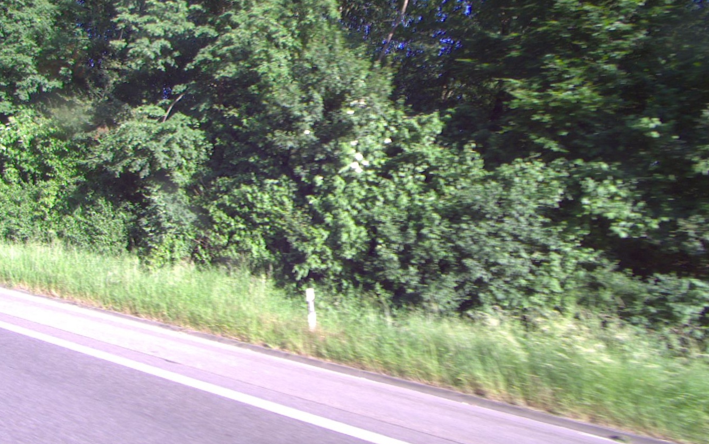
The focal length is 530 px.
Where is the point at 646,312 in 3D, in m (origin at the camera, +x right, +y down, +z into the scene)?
(5.26, 1.60, 10.09)

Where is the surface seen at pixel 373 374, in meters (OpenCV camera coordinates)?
(0.30, 2.34, 8.29)

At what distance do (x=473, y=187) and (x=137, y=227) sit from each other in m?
10.5

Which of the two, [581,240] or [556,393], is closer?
[556,393]

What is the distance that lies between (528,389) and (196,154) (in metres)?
11.6

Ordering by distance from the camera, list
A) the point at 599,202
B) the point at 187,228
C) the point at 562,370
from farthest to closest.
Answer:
the point at 187,228
the point at 599,202
the point at 562,370

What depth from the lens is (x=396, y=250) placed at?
11.7 m

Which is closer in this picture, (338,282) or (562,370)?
(562,370)

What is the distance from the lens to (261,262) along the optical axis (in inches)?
544

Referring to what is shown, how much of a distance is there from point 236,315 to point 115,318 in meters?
2.93

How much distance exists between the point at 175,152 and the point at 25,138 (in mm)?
8142

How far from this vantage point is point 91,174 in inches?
721

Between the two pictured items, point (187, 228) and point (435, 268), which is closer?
point (435, 268)

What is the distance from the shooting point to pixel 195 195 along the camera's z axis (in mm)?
15815

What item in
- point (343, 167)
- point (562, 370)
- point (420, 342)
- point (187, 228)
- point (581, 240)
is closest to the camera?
point (562, 370)

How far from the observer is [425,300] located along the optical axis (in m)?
11.3

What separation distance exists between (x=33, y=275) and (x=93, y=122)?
619 cm

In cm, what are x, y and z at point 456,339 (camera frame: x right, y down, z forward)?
(160, 179, 844)

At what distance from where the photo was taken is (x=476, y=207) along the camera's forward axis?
11059mm

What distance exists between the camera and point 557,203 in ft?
36.6

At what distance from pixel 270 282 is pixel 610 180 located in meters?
7.44

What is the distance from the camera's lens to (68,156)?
59.3 ft

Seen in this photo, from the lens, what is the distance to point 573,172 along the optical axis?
1123 cm
